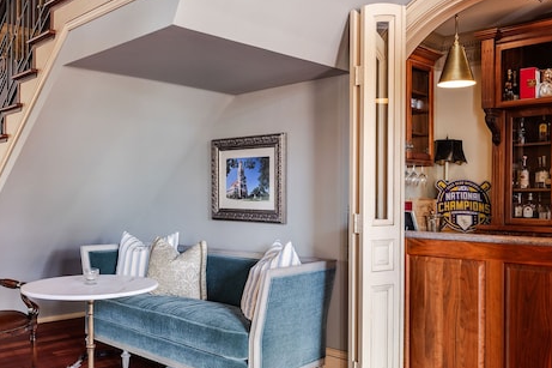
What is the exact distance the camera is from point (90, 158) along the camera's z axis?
13.8 ft

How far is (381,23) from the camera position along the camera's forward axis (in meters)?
3.20

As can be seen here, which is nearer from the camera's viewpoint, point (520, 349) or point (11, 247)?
point (520, 349)

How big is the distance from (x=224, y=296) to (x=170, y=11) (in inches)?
84.2

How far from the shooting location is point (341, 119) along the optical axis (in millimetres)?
3572

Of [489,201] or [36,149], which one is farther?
[489,201]

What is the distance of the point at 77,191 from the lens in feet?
14.6

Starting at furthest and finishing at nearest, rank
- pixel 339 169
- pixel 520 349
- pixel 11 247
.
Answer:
1. pixel 11 247
2. pixel 339 169
3. pixel 520 349

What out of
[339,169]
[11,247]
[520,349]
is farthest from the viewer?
[11,247]

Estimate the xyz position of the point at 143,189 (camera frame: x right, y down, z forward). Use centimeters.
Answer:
(-118, 5, 492)

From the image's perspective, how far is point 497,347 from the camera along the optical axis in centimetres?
291

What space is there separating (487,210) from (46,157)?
11.6 ft

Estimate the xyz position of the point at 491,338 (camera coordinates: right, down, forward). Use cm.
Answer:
(114, 82, 293)

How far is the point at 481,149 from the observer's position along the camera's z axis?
481 centimetres

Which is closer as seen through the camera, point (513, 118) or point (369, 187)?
point (369, 187)

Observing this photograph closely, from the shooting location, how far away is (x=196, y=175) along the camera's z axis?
15.4ft

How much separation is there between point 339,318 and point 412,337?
48cm

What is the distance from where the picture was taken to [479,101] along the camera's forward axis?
15.9 feet

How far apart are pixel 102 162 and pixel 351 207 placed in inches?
86.2

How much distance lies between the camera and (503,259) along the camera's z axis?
2876 mm

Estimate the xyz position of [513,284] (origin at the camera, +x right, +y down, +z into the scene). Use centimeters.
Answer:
(121, 52, 285)

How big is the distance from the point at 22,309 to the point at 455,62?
4319 millimetres

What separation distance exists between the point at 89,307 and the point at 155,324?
0.46 metres
